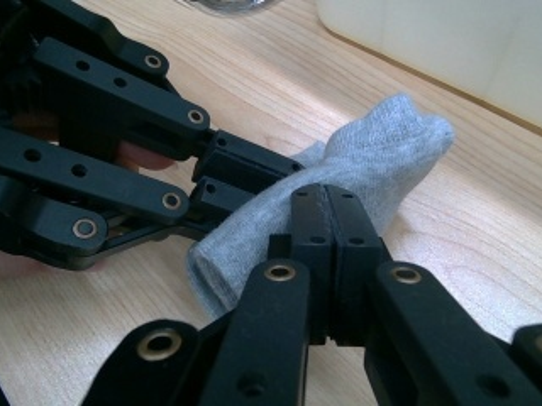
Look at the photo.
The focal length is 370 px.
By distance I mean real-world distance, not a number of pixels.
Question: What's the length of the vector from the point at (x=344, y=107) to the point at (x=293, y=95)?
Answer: ~0.027 m

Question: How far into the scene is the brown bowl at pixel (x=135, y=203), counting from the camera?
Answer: not visible

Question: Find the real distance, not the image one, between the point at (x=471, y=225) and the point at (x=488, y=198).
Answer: ~0.016 m

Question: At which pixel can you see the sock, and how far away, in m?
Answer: (x=390, y=144), 0.093 m

